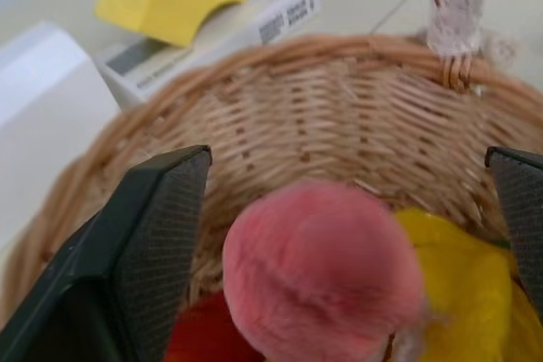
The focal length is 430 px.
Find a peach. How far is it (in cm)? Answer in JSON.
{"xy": [327, 275], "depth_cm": 12.7}
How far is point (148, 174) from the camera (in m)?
0.08
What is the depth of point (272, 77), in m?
0.21
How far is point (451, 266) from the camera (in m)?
0.16
